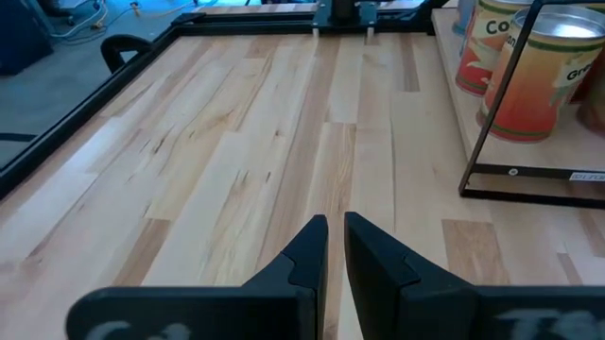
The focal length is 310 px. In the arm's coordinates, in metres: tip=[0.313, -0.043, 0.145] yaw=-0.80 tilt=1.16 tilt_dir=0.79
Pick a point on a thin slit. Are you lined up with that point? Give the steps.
Thin slit: pixel (337, 235)
Going straight down, the gripper lands: below the image
Gap right in the image ~ 0.011 m
Gap up in the image ~ 0.101 m
Image right, in the arm's axes = (cos(yaw), sin(yaw)) = (cos(-0.80), sin(-0.80)) = (0.697, -0.717)
Image up, in the arm's axes = (-sin(yaw), cos(yaw)) = (0.717, 0.697)
Move = gap right * image right + gap up * image up = 0.011 * (0.697, -0.717) + 0.101 * (0.717, 0.697) = (0.080, 0.063) m
Goal = tip + move = (0.313, -0.043) + (0.080, 0.063) = (0.393, 0.020) m
Distance to move = sqrt(0.080**2 + 0.063**2) = 0.102 m
Lined up (within 0.02 m)? 0.102 >= 0.02, so no
